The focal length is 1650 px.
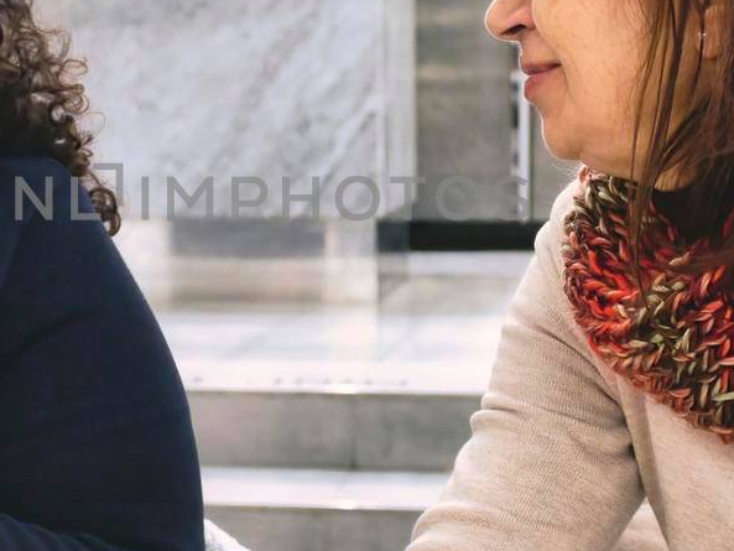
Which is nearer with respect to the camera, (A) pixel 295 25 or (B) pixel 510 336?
(B) pixel 510 336

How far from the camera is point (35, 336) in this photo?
132 cm

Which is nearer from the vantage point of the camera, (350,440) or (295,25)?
(350,440)

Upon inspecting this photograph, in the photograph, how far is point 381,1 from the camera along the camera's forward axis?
5.41m

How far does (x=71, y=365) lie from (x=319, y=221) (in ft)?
14.1

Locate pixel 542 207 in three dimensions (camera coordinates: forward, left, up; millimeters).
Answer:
(7526, -788, 310)

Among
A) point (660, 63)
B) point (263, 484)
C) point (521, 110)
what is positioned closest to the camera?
point (660, 63)

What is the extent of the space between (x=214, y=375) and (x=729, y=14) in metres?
3.22

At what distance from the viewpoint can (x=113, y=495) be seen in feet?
4.15

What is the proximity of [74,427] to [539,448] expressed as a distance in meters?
0.37

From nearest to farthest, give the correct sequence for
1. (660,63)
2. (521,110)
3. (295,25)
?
(660,63), (295,25), (521,110)

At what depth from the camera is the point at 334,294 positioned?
5.61m

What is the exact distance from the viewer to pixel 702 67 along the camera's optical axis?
1056 millimetres

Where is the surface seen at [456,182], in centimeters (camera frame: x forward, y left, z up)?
(747, -40, 42)

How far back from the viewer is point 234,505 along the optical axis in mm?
3551

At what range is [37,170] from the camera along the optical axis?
56.5 inches

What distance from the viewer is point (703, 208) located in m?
1.09

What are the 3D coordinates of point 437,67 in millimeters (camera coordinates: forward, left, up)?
(7313, -310, 920)

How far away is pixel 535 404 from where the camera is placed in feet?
3.82

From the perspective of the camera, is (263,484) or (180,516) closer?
(180,516)

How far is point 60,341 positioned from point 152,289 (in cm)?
452

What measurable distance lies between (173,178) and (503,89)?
7.01ft

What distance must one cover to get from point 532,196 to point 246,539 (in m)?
4.17
